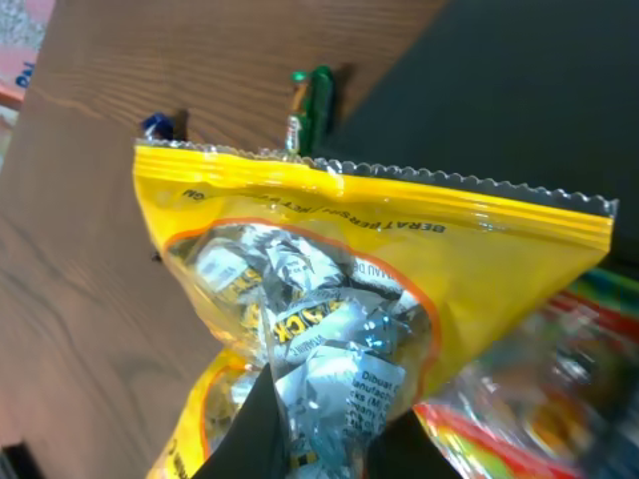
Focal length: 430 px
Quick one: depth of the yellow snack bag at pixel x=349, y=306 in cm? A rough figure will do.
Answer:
7 centimetres
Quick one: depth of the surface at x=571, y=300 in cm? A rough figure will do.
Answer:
18 centimetres
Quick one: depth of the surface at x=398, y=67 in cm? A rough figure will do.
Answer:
28 centimetres
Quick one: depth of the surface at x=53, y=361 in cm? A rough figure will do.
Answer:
49 centimetres
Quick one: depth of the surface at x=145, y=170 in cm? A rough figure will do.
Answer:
11 centimetres
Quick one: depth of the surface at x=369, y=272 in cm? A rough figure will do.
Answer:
8 centimetres
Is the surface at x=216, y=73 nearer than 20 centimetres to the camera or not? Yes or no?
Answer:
No
